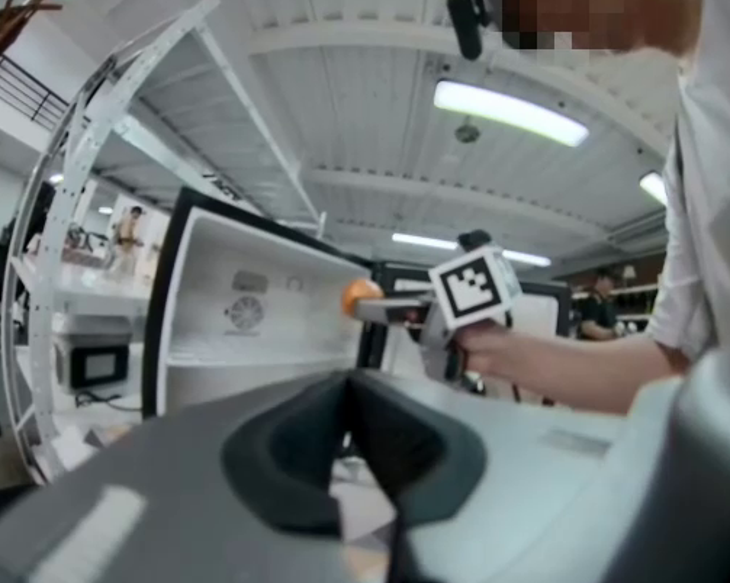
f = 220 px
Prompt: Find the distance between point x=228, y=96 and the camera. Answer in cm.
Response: The depth is 55.2 centimetres.

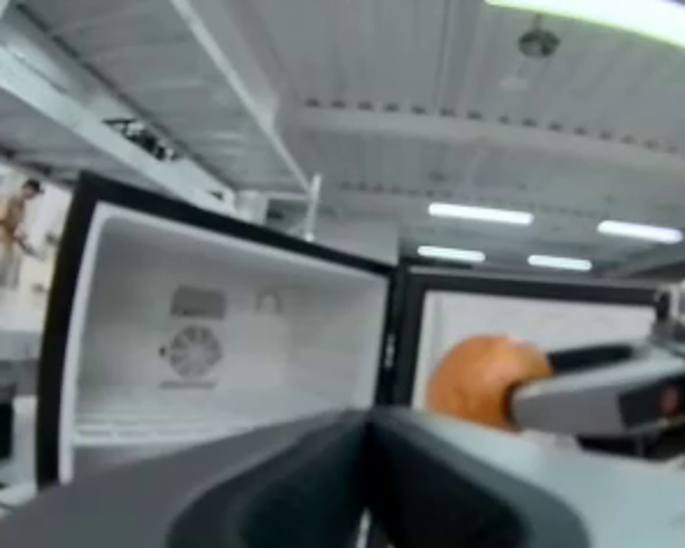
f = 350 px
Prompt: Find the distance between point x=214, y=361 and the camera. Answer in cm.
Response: The depth is 54.1 centimetres.

